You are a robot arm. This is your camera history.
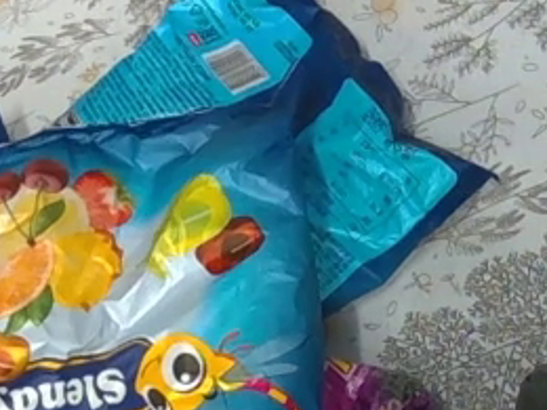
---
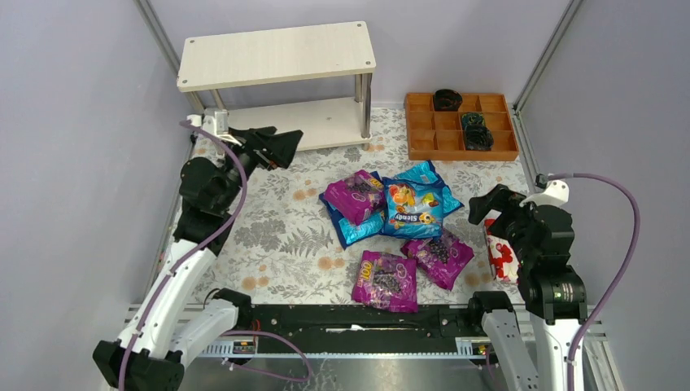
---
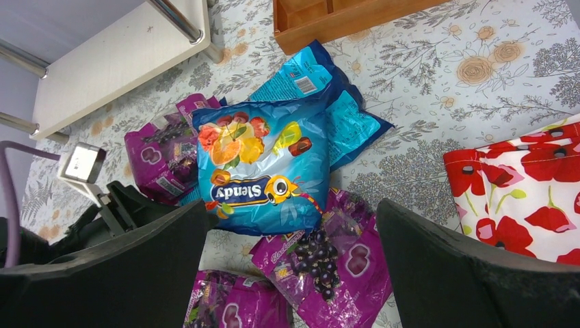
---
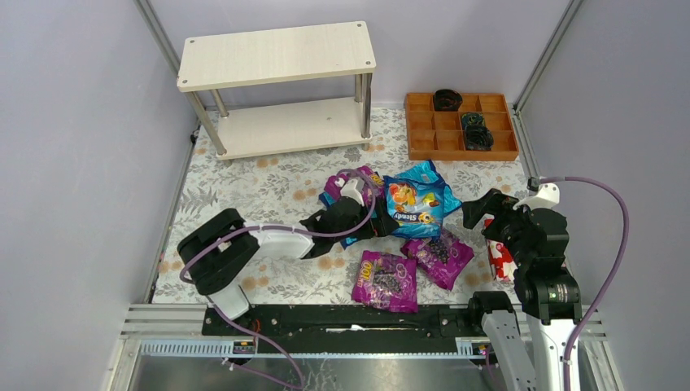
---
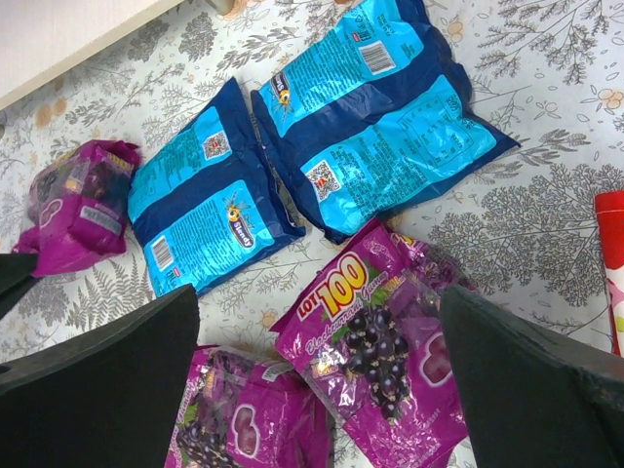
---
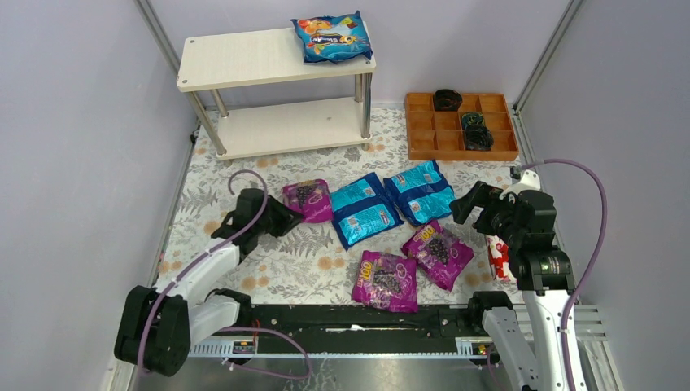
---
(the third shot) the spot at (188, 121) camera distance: 433 mm.
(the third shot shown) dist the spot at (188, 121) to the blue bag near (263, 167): 158 mm.
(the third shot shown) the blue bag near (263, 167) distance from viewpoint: 354 mm.
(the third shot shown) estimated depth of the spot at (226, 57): 566 mm.
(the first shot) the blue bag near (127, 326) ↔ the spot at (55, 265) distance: 42 mm.
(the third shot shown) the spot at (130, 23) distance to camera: 623 mm.
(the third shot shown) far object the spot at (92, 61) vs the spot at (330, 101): The spot at (92, 61).
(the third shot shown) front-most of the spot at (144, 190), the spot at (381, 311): The spot at (381, 311).
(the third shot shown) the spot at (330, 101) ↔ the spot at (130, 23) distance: 504 mm.
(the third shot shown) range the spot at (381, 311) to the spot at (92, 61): 739 mm.
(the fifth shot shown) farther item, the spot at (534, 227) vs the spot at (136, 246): The spot at (136, 246).
